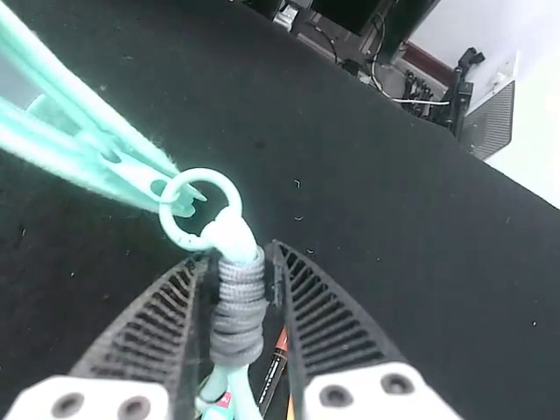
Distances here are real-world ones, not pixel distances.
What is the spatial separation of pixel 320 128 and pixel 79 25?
0.242 m

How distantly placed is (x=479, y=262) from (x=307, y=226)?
0.179 metres

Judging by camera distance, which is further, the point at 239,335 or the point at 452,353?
the point at 452,353

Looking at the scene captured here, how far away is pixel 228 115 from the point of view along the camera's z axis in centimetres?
37.1

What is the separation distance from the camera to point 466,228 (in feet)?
1.318

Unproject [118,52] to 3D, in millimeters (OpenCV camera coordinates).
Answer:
(-142, -138, 362)

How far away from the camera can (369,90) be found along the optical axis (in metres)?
0.448

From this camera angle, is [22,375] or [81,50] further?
[81,50]

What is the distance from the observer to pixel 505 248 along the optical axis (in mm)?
406

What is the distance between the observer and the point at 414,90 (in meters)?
1.699

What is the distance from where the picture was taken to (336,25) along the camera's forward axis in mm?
1746

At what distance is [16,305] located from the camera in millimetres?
251

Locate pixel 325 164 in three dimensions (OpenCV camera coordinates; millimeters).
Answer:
(48, -38, 381)

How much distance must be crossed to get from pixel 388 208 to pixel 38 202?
294mm

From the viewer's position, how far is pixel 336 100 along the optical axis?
0.425 m

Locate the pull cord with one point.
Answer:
[237,306]

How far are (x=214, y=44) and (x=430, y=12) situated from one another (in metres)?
1.511

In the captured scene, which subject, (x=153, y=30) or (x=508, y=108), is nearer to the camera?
(x=153, y=30)
